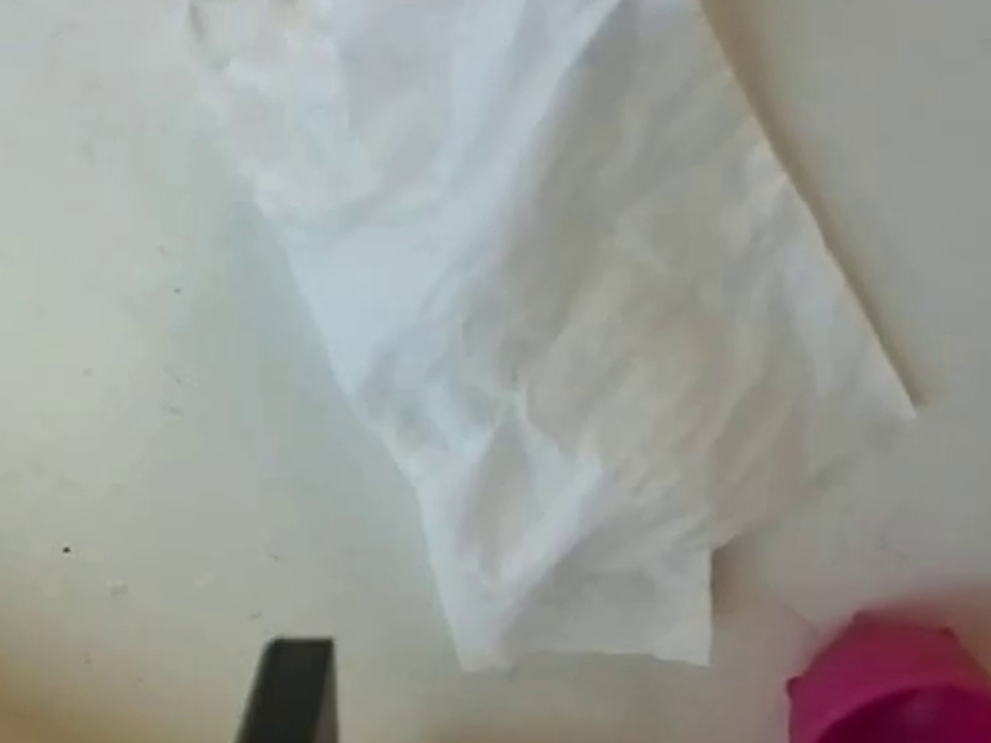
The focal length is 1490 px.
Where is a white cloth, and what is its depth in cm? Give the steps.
Position in the image: (593, 328)
Endpoints: (317, 328), (758, 127)
Size in pixels = sqrt((758 - 317)**2 + (328 - 127)**2) = 485 px
Actual size ~ 9.7 cm
Depth = focal length * actual size / size in pixels = 1490 * 9.7 / 485 = 29.8 cm
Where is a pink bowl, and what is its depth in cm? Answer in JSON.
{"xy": [865, 699], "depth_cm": 36.5}
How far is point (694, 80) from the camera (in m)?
0.283
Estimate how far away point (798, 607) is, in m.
0.386
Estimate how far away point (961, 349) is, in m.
0.343
